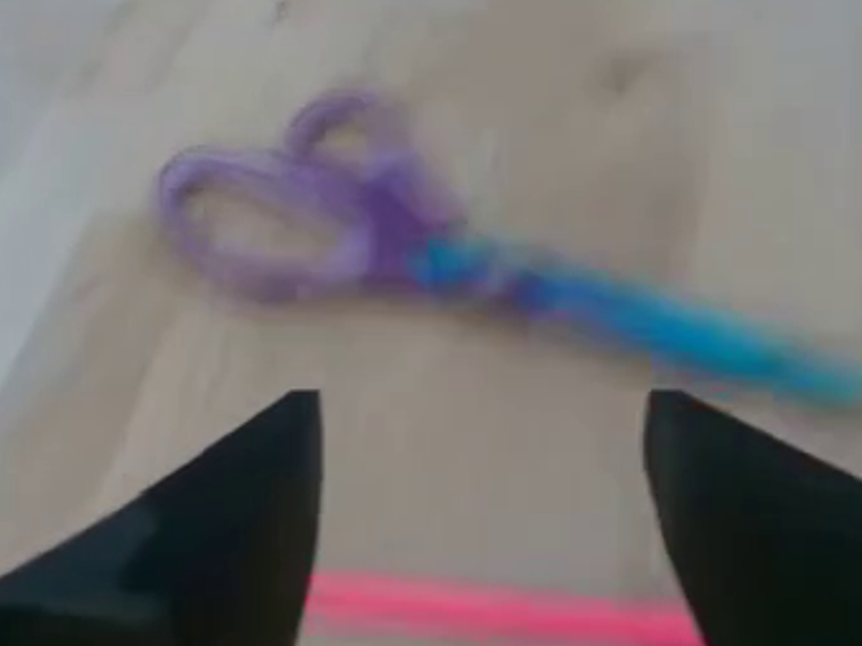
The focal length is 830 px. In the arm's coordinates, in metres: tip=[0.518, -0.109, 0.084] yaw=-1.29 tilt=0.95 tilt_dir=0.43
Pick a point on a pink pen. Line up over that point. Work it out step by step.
Pink pen: at (484, 611)
Where the gripper would land: (544, 585)
Offset right in the image ≈ -0.014 m
Offset up in the image ≈ -0.004 m
Image right, in the arm's axes = (cos(yaw), sin(yaw)) = (cos(-1.29), sin(-1.29)) = (0.277, -0.961)
Image up, in the arm's axes = (-sin(yaw), cos(yaw)) = (0.961, 0.277)
Move = offset right × image right + offset up × image up = -0.014 × (0.277, -0.961) + (-0.004) × (0.961, 0.277) = (-0.008, 0.012) m
New position = tip + move = (0.518, -0.109) + (-0.008, 0.012) = (0.510, -0.097) m
Length of the move = √((-0.008)² + 0.012²) = 0.014 m
Lined up before moving (within 0.02 m)? 0.014 < 0.02, so yes
